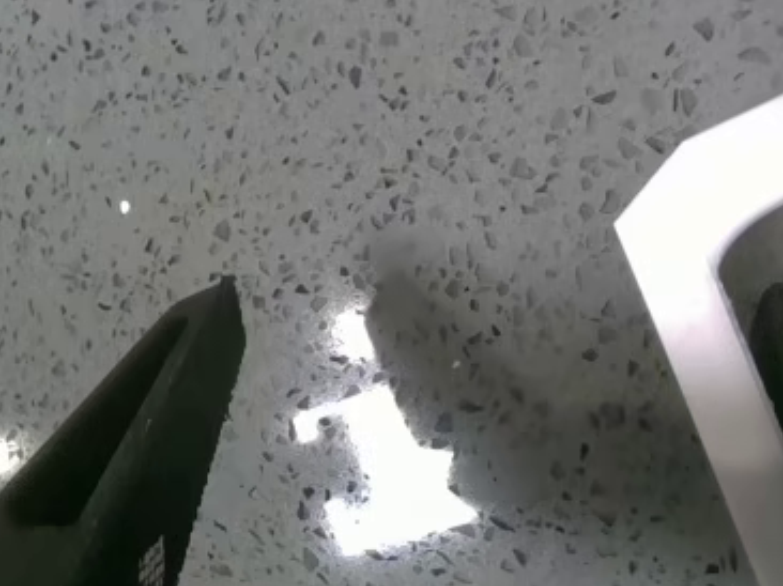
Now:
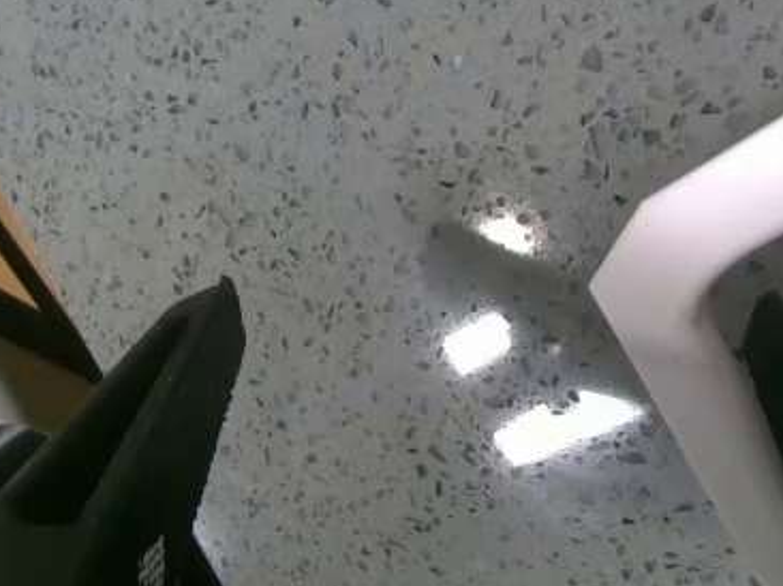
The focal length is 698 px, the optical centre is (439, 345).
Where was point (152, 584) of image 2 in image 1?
on the gripper
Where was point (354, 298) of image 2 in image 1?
[15, 390]
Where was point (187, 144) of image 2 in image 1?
out of view
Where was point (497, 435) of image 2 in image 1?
hidden
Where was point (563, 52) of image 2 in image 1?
[202, 220]
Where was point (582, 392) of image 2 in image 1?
hidden
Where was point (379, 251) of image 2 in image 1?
[42, 352]
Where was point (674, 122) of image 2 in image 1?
[276, 295]
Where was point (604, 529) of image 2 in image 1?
out of view
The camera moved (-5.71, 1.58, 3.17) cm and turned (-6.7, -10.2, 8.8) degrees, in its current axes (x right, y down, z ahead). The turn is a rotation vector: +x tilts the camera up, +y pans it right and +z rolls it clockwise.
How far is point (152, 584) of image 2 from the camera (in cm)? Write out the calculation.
Same point in image 1: it moves with the camera, so can't triangulate
Depth by eye ~ 8.9 cm
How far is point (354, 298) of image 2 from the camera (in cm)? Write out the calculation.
Same point in image 1: (15, 390)
Lens distortion: small
Corrected for the turn = (15, 390) rotated by (6.7, 10.2, -8.8) degrees = (176, 358)
Parallax in x = 176 - 354 = -178 px
Pixels from centre = 176 - 439 = -263 px
Depth = (focal length * move right - pixels from centre * move ahead) / parallax = (698 * (-5.71) - (-263) * 3.17) / (-178) = (-3985.58 - (-833.71)) / (-178) = -3151.87 / (-178) = 17.7 cm
